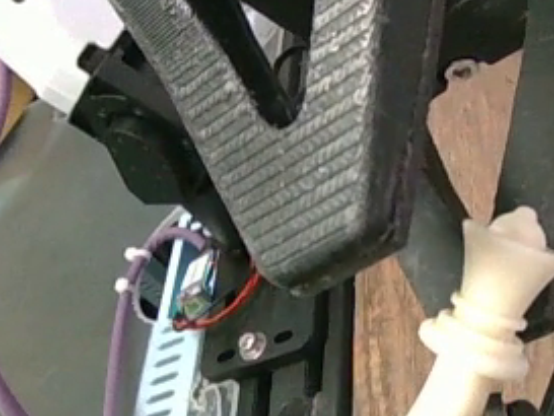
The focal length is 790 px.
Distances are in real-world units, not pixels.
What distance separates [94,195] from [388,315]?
0.304 metres

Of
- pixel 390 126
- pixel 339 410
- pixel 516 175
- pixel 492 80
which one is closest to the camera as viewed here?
pixel 390 126

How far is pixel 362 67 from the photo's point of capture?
0.236 ft

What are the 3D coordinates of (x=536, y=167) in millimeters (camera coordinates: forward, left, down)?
(97, -33, -5)

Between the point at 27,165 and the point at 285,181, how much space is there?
672mm

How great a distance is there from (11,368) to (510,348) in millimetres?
496

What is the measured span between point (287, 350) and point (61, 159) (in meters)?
0.362

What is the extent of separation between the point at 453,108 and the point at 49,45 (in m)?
0.217

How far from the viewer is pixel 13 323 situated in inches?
22.35

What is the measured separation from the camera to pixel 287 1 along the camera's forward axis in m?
0.144

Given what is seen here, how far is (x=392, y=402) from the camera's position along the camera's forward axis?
350mm

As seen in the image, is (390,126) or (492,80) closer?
(390,126)

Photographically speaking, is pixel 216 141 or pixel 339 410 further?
pixel 339 410

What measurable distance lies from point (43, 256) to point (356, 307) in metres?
0.288

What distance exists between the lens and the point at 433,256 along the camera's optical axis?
0.104 m

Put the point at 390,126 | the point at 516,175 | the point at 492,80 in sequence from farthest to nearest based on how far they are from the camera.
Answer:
the point at 492,80, the point at 516,175, the point at 390,126

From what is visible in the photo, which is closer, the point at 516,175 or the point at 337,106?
the point at 337,106

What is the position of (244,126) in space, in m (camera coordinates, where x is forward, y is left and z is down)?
(0.083, 0.003, -0.008)

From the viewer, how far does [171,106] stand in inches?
14.30

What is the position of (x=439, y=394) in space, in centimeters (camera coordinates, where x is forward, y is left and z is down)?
(8.7, -1.8, 2.0)

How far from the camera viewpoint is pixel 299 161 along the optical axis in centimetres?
7.6

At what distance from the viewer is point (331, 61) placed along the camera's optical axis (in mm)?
75

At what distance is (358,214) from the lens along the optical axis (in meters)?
0.070
